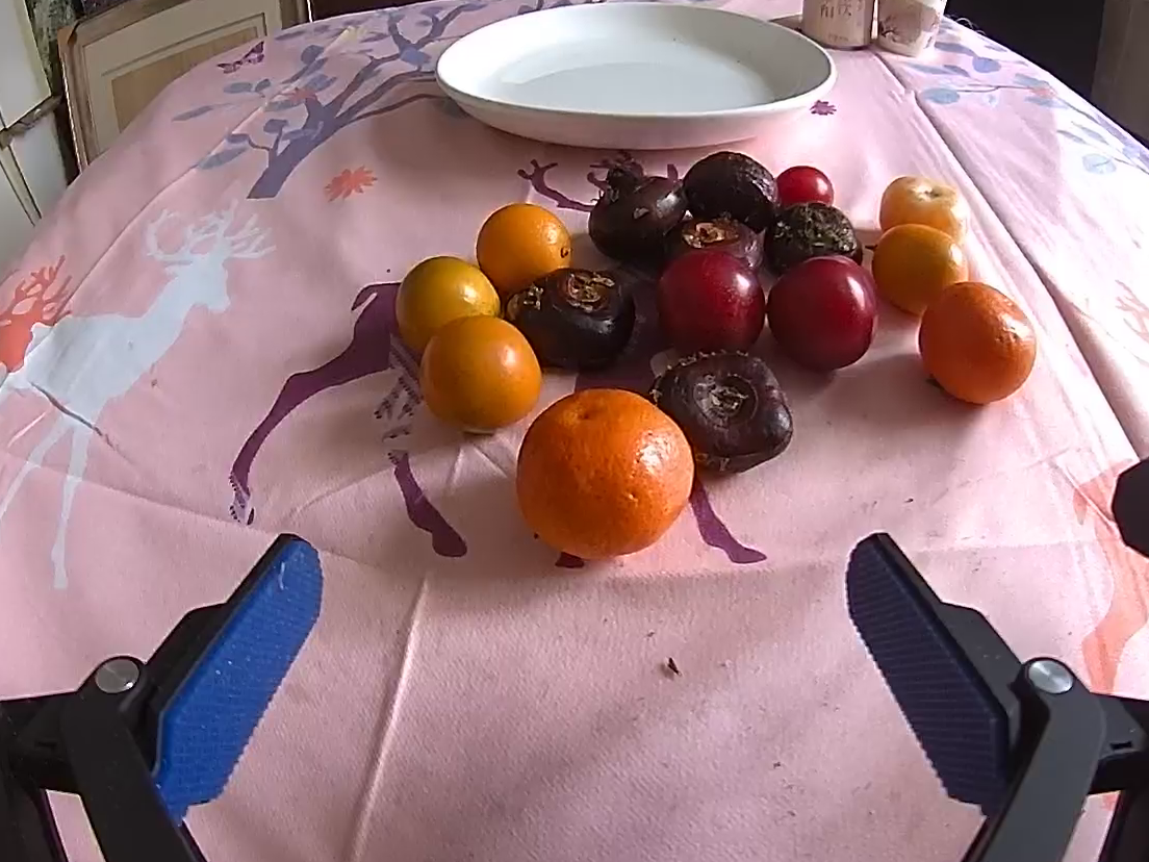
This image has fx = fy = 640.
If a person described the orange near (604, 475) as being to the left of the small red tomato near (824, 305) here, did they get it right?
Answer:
Yes.
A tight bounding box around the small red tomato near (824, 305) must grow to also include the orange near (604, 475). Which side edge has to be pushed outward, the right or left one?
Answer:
Left.
